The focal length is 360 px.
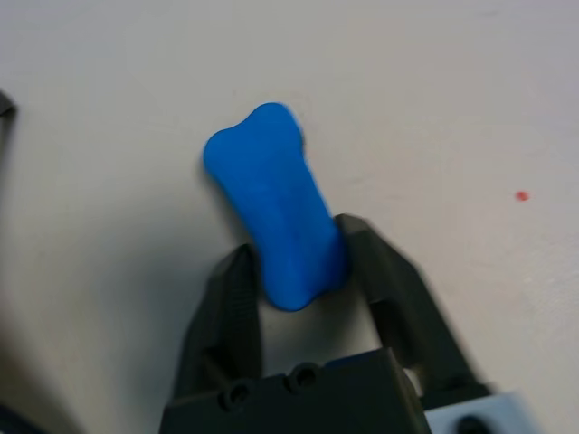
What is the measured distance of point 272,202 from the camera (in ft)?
0.415

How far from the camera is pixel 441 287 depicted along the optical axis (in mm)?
145

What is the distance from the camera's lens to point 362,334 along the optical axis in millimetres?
148

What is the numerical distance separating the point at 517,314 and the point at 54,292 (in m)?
0.195

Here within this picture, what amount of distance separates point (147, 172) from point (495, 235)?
152 mm

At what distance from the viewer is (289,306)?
0.126 meters

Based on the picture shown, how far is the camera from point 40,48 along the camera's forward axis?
6.80 inches

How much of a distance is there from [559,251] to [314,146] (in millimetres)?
110

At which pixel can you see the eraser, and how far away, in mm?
[276, 218], 126 mm

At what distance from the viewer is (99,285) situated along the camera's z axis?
154mm

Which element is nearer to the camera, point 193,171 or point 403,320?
point 403,320

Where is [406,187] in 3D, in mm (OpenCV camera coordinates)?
(52, -12, 151)

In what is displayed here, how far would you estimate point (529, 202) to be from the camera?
148mm

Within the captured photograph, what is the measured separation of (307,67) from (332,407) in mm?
143

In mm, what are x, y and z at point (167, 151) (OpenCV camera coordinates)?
(-53, -29, 160)

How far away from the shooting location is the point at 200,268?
153 millimetres

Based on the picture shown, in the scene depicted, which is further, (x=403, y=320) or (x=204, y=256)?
(x=204, y=256)
